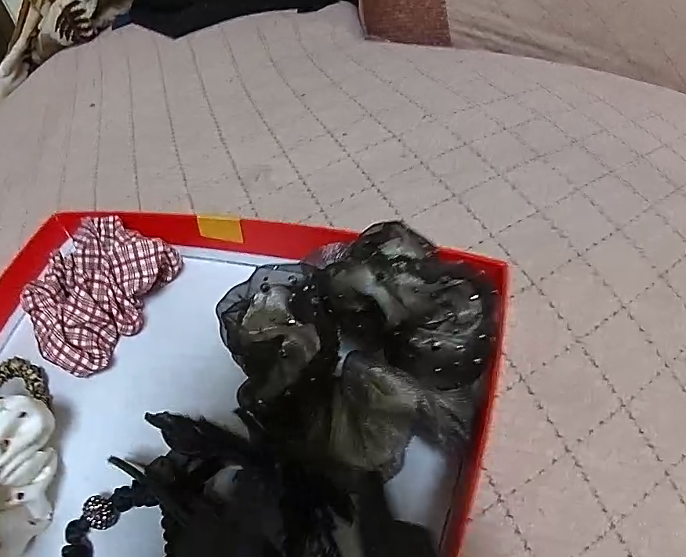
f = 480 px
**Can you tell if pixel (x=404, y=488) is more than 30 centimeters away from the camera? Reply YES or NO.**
NO.

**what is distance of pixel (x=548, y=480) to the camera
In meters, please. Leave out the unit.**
0.154

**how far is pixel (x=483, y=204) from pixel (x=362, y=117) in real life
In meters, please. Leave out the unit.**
0.122

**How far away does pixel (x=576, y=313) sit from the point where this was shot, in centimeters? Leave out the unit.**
19.9

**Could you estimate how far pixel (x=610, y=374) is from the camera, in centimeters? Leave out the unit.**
17.7

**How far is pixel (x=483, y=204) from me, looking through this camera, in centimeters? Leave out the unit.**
25.1

